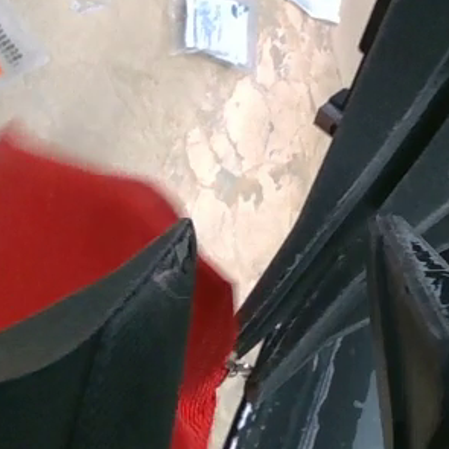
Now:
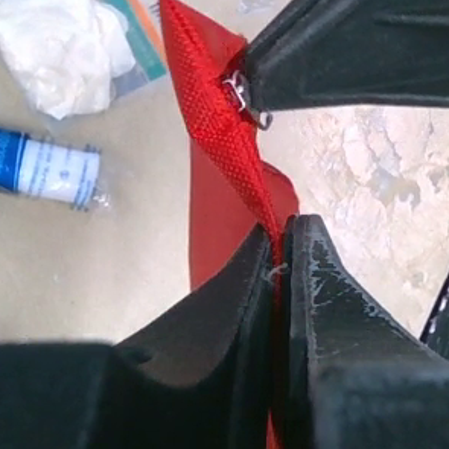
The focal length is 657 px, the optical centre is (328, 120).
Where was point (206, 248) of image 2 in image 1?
hidden
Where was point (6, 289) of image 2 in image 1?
out of view
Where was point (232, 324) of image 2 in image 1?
on the gripper
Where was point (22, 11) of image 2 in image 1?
out of view
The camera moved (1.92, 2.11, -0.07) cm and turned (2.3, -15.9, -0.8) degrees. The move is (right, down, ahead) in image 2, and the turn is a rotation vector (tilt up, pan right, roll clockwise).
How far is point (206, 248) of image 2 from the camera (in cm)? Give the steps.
Same point in image 1: hidden, so can't triangulate
Depth ≈ 16.6 cm
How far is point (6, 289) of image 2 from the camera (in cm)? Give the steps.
Same point in image 1: out of view, so can't triangulate
Depth ≈ 35.9 cm
